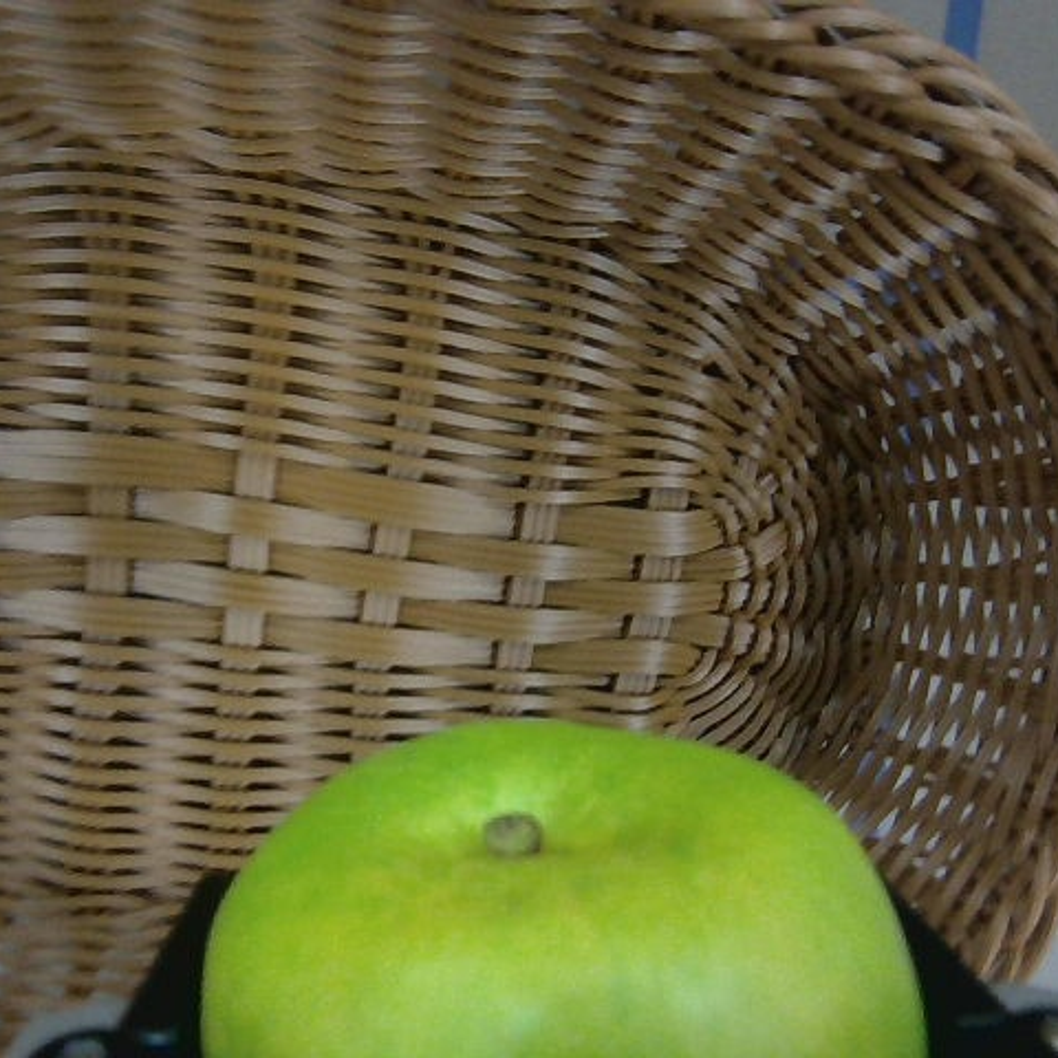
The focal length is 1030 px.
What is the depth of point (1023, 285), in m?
0.214
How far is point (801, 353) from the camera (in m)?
0.260
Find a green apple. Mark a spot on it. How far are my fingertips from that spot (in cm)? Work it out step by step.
Where the fingertips would meet: pixel (531, 898), depth ≈ 16.0 cm
Green apple: pixel (503, 887), depth ≈ 13.4 cm
Ahead = object depth - fingertip depth = 13.4 - 16.0 = -2.6 cm
Right of the fingertips ≈ -0.6 cm
Down from the fingertips ≈ -1.1 cm
Total distance = sqrt(ahead^2 + right^2 + down^2) = sqrt((-2.6)^2 + (-0.6)^2 + (-1.1)^2) = 2.9 cm
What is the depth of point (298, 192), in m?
0.229
